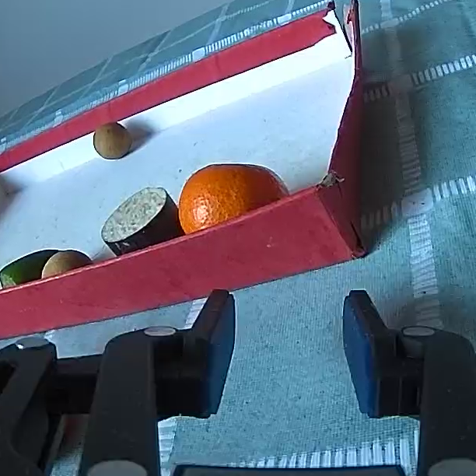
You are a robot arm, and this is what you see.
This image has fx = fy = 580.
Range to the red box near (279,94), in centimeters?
35.5 centimeters
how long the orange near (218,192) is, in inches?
1.5 inches
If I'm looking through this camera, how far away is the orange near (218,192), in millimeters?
213 millimeters
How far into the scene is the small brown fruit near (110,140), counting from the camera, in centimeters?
37.7 centimeters
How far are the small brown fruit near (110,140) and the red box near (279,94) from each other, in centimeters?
11.8 centimeters
